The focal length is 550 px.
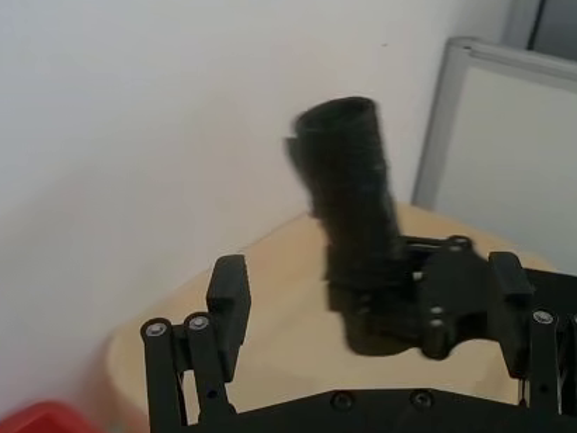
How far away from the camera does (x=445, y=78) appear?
0.553 m

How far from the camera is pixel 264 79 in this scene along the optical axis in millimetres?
370

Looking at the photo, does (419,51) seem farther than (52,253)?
Yes

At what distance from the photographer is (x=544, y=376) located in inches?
5.19

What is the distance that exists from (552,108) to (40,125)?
0.442 meters

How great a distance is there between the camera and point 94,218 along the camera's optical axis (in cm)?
32.4

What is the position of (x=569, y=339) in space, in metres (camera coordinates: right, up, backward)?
(0.075, -0.033, -0.140)

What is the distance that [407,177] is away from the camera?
0.602 meters

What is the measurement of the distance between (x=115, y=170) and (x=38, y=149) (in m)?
0.046

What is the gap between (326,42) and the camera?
39.6 cm

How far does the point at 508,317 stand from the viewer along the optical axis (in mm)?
149

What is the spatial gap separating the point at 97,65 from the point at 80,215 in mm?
84

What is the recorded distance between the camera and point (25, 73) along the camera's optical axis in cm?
25.8

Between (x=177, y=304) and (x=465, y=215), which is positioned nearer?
(x=177, y=304)

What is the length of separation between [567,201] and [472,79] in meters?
0.157

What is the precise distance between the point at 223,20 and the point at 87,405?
26.4cm

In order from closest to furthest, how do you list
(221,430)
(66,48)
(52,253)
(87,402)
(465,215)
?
1. (221,430)
2. (66,48)
3. (52,253)
4. (87,402)
5. (465,215)

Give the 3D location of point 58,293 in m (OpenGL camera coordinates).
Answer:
(-0.131, -0.044, -0.332)

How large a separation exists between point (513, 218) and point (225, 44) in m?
0.379

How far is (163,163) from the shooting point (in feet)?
1.119

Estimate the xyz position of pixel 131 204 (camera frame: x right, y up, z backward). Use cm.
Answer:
(-9.2, 0.7, -33.8)

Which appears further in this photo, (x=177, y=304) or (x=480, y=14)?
(x=480, y=14)

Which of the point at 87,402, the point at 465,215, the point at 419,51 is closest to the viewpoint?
the point at 87,402
